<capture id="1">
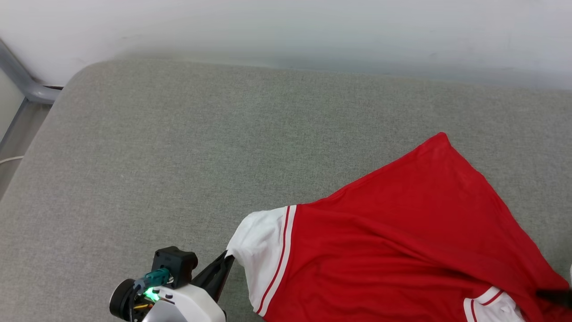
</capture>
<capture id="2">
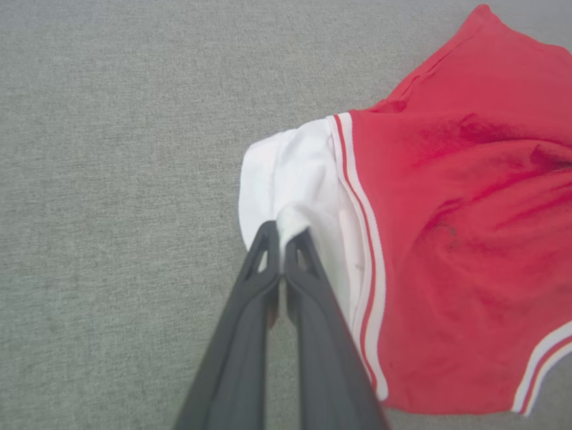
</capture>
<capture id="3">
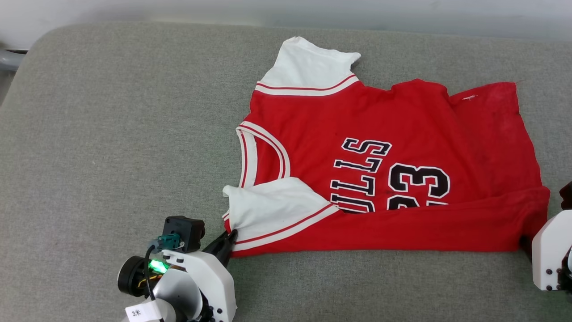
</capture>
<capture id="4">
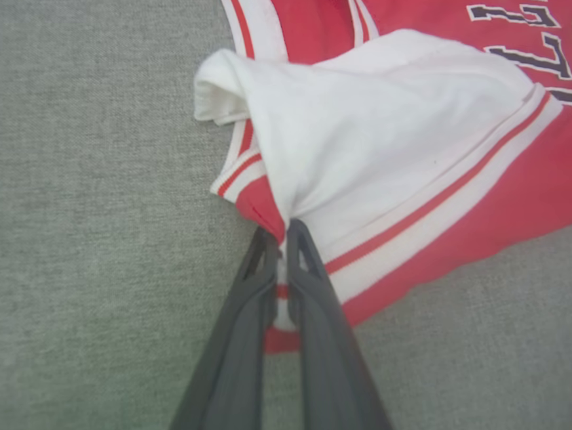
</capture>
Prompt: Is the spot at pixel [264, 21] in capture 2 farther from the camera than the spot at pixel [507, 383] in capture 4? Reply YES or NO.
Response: YES.

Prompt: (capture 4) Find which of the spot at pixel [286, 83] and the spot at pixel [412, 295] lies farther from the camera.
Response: The spot at pixel [412, 295].

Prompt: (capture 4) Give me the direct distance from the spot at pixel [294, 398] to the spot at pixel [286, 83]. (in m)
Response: 0.109 meters.

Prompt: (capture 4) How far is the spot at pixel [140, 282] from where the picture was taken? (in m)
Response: 0.113 meters.

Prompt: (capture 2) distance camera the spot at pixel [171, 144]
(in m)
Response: 0.203 meters.

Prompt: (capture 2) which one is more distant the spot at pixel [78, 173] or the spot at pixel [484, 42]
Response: The spot at pixel [484, 42].

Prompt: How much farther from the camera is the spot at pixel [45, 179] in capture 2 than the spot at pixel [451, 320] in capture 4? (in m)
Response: 0.052 meters.

